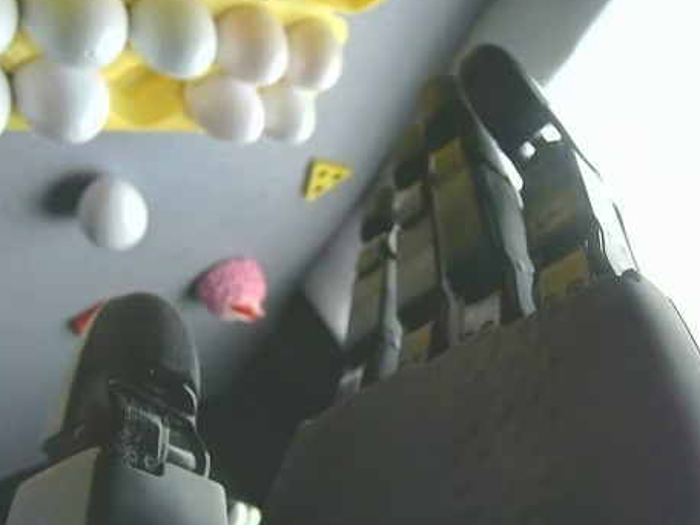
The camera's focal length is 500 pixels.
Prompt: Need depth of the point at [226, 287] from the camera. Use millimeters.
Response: about 522mm

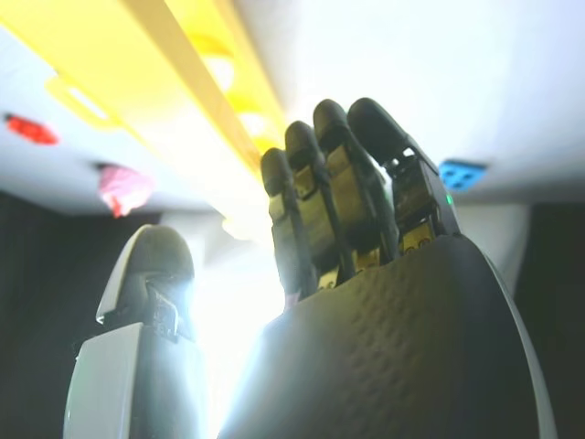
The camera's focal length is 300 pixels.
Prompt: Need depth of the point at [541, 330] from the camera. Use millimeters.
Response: about 368mm

